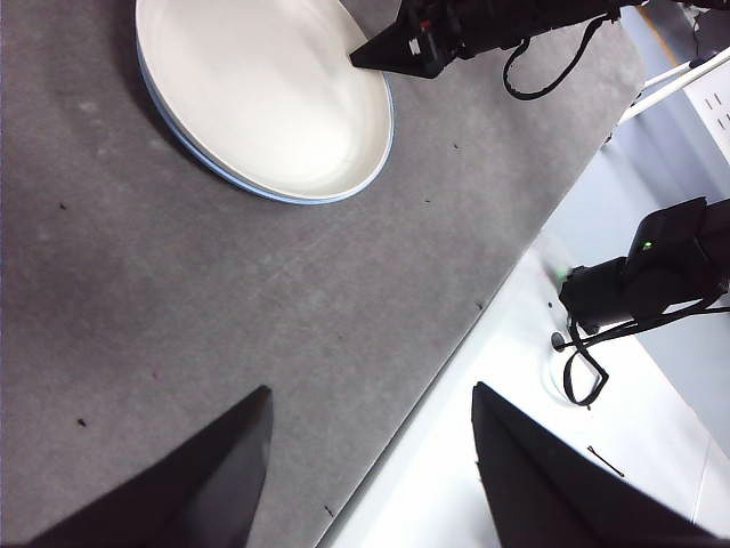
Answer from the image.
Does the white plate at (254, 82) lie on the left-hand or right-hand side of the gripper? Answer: left
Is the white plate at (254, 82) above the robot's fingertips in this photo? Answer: yes
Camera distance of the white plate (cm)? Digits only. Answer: 39.0
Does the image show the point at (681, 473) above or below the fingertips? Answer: below
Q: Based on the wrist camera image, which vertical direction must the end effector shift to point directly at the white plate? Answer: up
